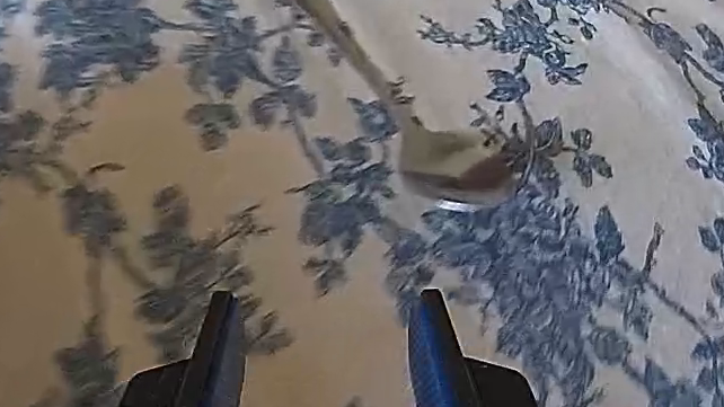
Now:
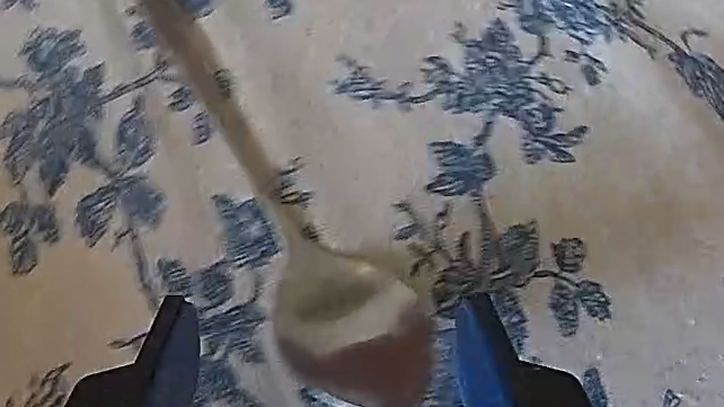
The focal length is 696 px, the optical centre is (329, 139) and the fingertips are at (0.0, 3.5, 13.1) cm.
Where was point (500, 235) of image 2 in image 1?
[537, 125]
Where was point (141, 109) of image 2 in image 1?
[288, 45]
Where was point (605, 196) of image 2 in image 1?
[602, 106]
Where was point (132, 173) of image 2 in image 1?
[288, 84]
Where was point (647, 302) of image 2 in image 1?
[636, 171]
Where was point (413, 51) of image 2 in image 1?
[469, 14]
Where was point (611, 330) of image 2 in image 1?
[614, 184]
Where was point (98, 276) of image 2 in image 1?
[273, 149]
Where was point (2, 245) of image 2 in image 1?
[194, 131]
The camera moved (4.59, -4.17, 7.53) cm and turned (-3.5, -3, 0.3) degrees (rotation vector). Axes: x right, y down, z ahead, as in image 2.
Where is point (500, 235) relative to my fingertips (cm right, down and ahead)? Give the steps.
Match in image 1: (537, 125)
Lens distortion: small
Corrected for the turn = (537, 125) rotated by (3.5, 3, -0.3) degrees = (578, 81)
Disparity in y = 81 - 235 = -154 px
Pixels from centre = 81 - 139 = -58 px
Depth = (focal length * move down - pixels from centre * move ahead) / disparity = (696 * (-4.17) - (-58) * 7.53) / (-154) = (-2902.32 - (-436.74)) / (-154) = -2465.58 / (-154) = 16.0 cm
Right of the camera = (x - centre x) * depth / focal length = (500 - 329) * 16.0 / 696 = 3.9 cm
Down from the camera = (y - centre y) * depth / focal length = (235 - 139) * 16.0 / 696 = 2.2 cm
From the fingertips = (right, down, depth) - fingertips = (3.9, 2.2, 16.0) - (0.0, 3.5, 13.1) = (3.9, -1.3, 2.9) cm
Between the fingers? no
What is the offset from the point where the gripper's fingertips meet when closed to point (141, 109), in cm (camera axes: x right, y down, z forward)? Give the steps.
Match in image 1: (288, 45)
Lens distortion: small
Corrected for the turn = (288, 45) rotated by (3.5, 3, -0.3) degrees = (324, 2)
Disparity in x = 324 - 141 = 183 px
Pixels from centre = 324 - 329 = -5 px
Depth = (focal length * move right - pixels from centre * move ahead) / disparity = (696 * 4.59 - (-5) * 7.53) / 183 = (3194.64 - (-37.65)) / 183 = 3232.29 / 183 = 17.7 cm
Right of the camera = (x - centre x) * depth / focal length = (141 - 329) * 17.7 / 696 = -4.8 cm
Down from the camera = (y - centre y) * depth / focal length = (109 - 139) * 17.7 / 696 = -0.8 cm
From the fingertips = (right, down, depth) - fingertips = (-4.8, -0.8, 17.7) - (0.0, 3.5, 13.1) = (-4.8, -4.3, 4.6) cm
Between the fingers? no
